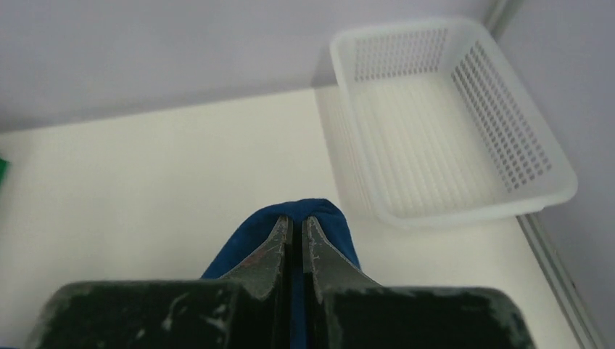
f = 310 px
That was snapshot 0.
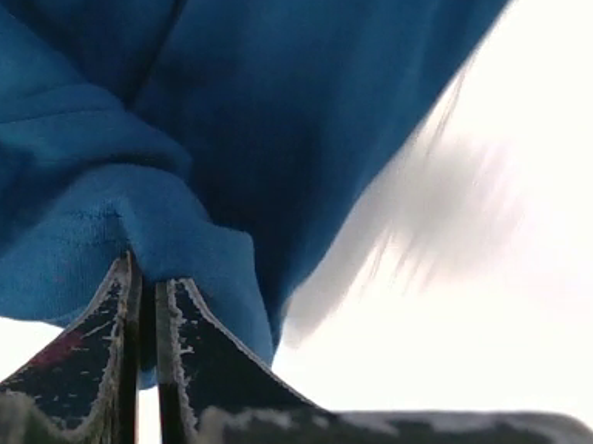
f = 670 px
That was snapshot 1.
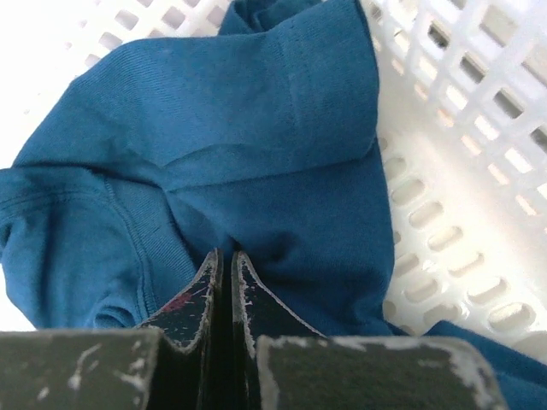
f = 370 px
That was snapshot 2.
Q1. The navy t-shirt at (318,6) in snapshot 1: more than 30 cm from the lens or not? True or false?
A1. false

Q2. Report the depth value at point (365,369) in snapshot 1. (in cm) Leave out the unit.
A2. 22.0

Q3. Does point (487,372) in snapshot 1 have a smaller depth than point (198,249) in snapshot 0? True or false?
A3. true

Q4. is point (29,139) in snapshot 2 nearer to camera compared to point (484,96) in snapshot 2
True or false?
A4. false

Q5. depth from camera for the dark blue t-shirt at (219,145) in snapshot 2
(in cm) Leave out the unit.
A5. 12.8

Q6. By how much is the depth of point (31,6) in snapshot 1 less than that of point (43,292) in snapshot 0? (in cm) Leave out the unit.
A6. 21.5

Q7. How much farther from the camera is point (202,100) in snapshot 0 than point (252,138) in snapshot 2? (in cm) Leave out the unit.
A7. 46.6

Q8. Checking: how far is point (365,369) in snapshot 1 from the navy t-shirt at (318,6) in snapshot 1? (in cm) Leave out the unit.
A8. 11.2

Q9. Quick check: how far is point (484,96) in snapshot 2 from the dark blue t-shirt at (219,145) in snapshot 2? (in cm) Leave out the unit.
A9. 8.1

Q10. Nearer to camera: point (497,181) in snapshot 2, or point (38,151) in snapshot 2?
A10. point (497,181) in snapshot 2

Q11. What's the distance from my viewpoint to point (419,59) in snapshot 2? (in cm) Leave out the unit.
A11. 12.3

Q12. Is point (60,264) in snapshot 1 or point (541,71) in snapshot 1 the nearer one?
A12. point (60,264) in snapshot 1

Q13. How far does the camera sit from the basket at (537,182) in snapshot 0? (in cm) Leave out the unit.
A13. 43.4

